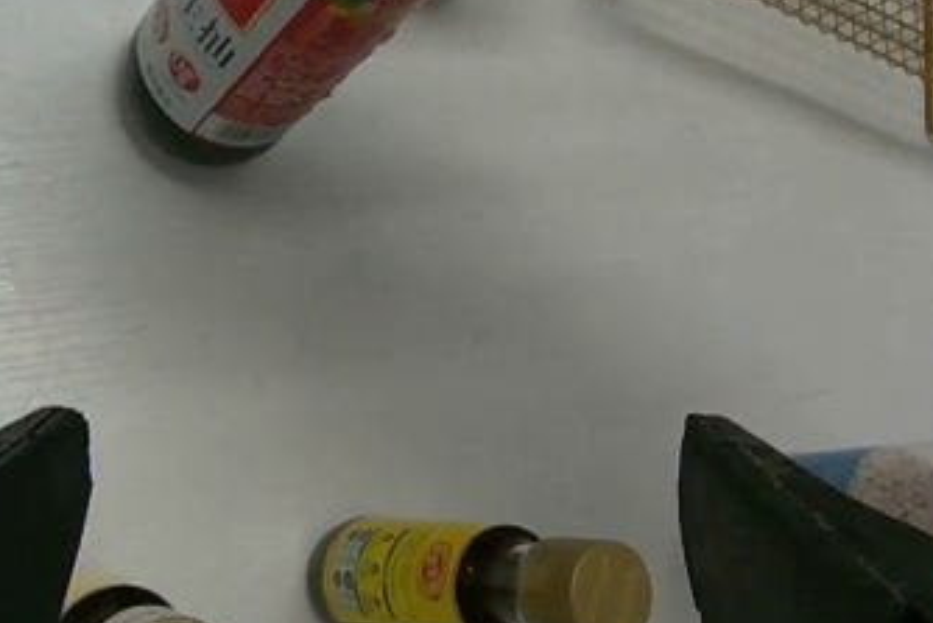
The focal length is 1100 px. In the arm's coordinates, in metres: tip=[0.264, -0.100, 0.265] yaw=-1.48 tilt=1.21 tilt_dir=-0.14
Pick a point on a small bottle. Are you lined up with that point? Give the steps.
Small bottle: pixel (386, 576)
Spot straight below the gripper: (16, 529)
Gap right in the picture ~ 0.107 m
Gap up in the picture ~ -0.015 m
Picture right, in the arm's axes = (cos(yaw), sin(yaw)) = (cos(-1.48), sin(-1.48)) = (0.091, -0.996)
Picture up, in the arm's axes = (-sin(yaw), cos(yaw)) = (0.996, 0.091)
Move = gap right * picture right + gap up * picture up = 0.107 * (0.091, -0.996) + (-0.015) * (0.996, 0.091) = (-0.005, -0.108) m
New position = tip + move = (0.264, -0.100) + (-0.005, -0.108) = (0.259, -0.208) m
Length of the move = sqrt((-0.005)**2 + (-0.108)**2) = 0.108 m
Lined up (within 0.02 m)? 0.108 >= 0.02, so no
